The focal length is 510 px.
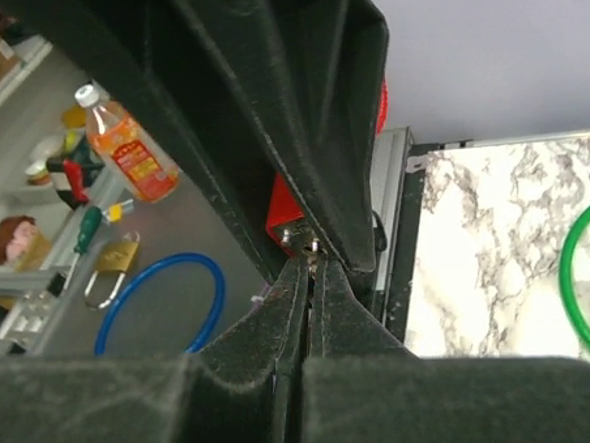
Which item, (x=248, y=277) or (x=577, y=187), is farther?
(x=248, y=277)

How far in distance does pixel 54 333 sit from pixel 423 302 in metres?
0.525

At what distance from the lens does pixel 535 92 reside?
64.3 centimetres

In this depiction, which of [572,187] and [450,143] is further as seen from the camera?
[450,143]

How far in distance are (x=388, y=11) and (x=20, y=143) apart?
2382mm

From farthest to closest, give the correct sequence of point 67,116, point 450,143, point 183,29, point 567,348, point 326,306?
point 67,116
point 450,143
point 567,348
point 183,29
point 326,306

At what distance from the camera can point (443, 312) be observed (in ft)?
1.792

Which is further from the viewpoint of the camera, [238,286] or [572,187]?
[238,286]

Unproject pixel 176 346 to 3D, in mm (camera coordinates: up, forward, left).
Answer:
(-154, 653, 144)

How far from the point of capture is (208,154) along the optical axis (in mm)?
139

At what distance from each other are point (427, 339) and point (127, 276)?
452 mm

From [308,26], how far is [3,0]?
0.073 m

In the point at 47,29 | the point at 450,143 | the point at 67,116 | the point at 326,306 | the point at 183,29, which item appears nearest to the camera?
the point at 326,306

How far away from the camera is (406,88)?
696 millimetres

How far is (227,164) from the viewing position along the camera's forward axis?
5.72 inches

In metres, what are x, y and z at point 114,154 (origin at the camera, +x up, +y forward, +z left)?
(0.100, 0.785, 0.268)

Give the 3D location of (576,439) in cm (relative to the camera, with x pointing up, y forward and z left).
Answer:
(-1.3, 3.0, -1.7)

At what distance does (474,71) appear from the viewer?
0.645m

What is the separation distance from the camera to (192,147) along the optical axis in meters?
0.136

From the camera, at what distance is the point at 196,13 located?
11.2 cm

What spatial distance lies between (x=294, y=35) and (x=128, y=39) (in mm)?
42

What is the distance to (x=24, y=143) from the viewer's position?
8.340ft

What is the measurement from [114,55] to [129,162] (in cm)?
70.9
